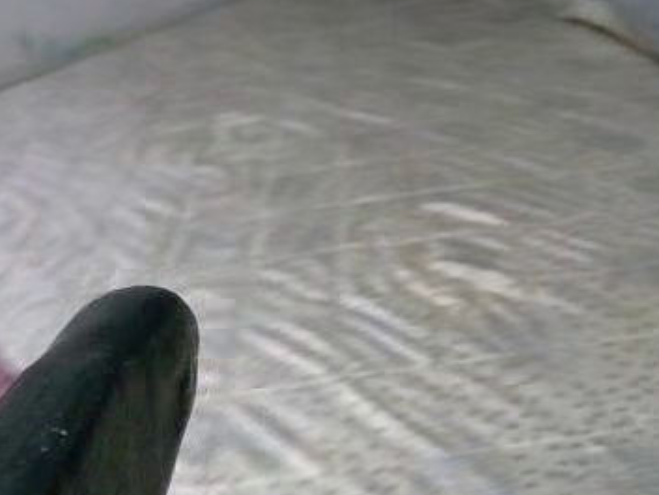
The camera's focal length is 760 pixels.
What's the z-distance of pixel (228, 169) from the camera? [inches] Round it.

38 inches

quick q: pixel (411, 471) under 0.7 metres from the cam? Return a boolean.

True

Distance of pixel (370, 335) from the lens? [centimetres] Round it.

66 centimetres

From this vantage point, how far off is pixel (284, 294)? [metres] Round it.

0.73 metres

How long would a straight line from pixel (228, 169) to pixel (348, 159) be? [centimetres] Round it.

15 centimetres

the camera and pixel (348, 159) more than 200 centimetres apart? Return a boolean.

False

